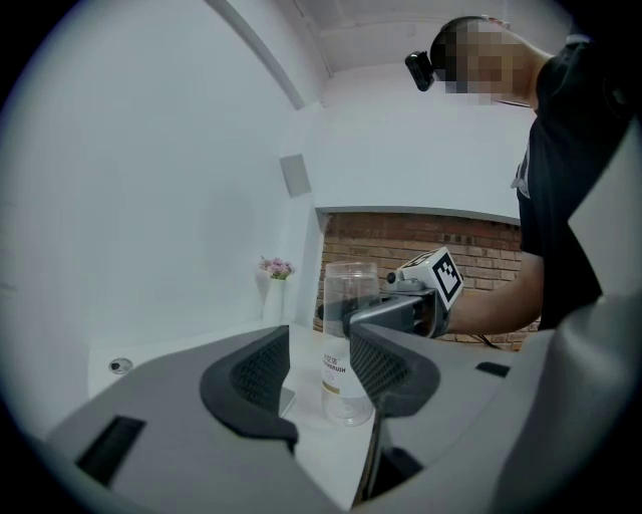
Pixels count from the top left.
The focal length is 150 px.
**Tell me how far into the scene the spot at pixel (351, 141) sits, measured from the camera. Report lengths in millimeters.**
817

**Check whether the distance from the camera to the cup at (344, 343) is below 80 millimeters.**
no

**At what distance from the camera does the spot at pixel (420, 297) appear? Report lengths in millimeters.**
152

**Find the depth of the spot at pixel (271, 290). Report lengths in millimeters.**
643

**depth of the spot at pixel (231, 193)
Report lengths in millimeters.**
531

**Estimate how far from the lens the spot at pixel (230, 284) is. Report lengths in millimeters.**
566

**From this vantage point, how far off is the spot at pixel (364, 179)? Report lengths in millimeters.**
757

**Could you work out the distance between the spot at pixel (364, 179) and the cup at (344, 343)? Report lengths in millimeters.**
827

